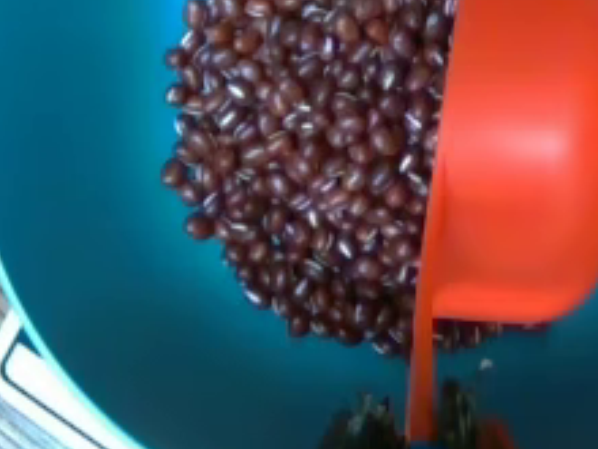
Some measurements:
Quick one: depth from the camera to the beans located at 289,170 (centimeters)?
22.4 cm, roughly.

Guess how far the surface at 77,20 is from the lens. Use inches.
Roughly 8.2 in from the viewpoint.

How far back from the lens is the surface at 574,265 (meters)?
Approximately 0.125 m.

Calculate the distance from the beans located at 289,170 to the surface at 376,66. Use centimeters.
Just about 3.5 cm.

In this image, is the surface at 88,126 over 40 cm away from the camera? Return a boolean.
false

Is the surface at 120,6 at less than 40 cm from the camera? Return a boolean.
true

